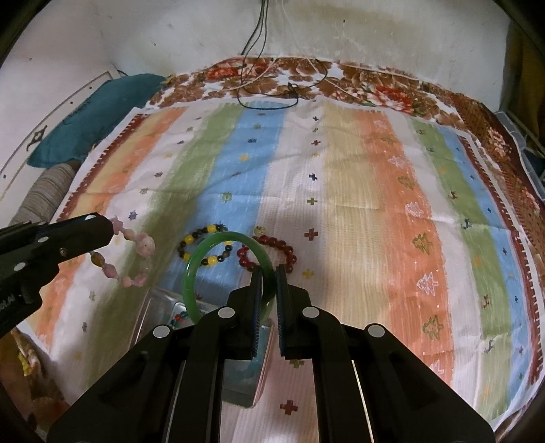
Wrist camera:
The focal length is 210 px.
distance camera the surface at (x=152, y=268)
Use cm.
Approx. 27.4 centimetres
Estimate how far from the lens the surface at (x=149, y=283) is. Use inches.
Approx. 10.2 inches
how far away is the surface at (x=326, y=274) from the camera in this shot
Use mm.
Approx. 256 millimetres
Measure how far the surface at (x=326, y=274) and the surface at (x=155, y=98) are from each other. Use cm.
Approx. 91.9 centimetres
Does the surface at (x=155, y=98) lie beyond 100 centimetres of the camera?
No
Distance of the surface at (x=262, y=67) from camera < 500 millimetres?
No
